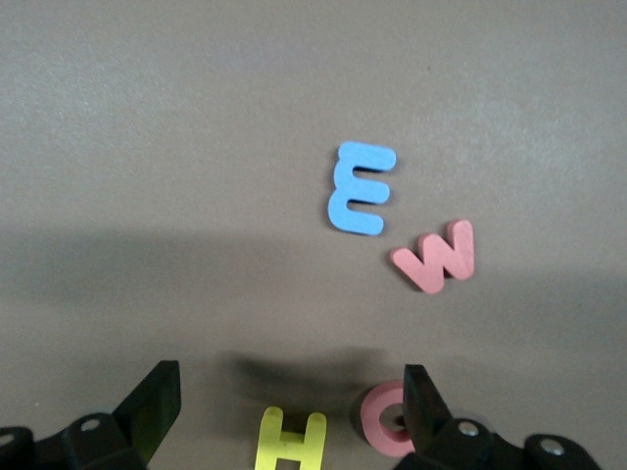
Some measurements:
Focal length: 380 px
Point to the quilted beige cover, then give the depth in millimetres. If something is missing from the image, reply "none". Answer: none
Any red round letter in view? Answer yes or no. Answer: Yes
